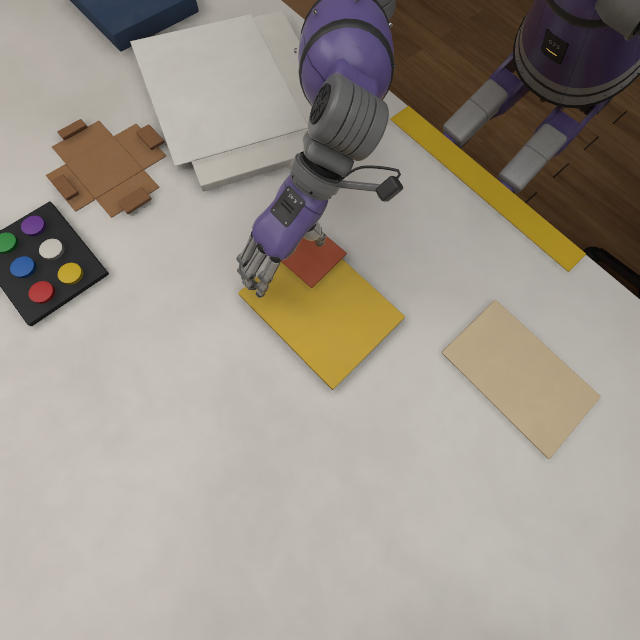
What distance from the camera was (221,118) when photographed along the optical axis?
703mm

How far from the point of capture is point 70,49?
0.767 m

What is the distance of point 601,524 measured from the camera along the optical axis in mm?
533

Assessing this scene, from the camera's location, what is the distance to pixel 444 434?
56.1 cm

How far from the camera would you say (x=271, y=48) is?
771mm

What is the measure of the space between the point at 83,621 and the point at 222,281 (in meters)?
0.491

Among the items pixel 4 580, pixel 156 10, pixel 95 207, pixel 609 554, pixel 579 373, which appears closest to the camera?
pixel 4 580

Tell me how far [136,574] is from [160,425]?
188 mm

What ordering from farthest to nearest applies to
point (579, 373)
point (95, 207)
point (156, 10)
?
point (156, 10), point (95, 207), point (579, 373)

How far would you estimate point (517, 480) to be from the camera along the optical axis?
54.6 cm

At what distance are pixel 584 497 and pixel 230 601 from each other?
20.45 inches

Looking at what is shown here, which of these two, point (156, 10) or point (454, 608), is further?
point (156, 10)

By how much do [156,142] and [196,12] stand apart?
1.216ft

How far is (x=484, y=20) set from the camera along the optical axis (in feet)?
6.324

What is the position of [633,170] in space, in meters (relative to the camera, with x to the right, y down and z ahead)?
(1.410, -0.672, 1.663)

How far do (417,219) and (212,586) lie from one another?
65.2 centimetres

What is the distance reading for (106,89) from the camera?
73.8cm

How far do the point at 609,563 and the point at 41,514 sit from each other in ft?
2.581

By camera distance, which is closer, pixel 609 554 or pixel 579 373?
pixel 609 554

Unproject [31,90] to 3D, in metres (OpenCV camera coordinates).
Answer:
(-0.568, -0.452, 0.728)

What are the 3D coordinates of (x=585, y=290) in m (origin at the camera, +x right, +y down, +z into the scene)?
(0.467, -0.052, 0.650)

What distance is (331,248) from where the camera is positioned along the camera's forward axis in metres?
0.632

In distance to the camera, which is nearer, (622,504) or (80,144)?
(622,504)
